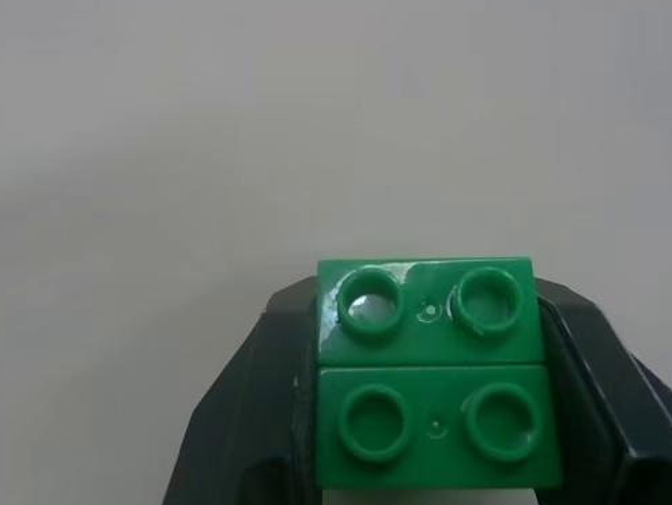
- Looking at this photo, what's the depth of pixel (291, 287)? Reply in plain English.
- The distance from the camera to pixel (291, 287) is 9.3 cm.
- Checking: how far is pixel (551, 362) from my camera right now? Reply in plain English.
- The camera is separated from pixel (551, 362) by 7.3 cm.
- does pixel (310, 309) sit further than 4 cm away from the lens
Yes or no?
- Yes
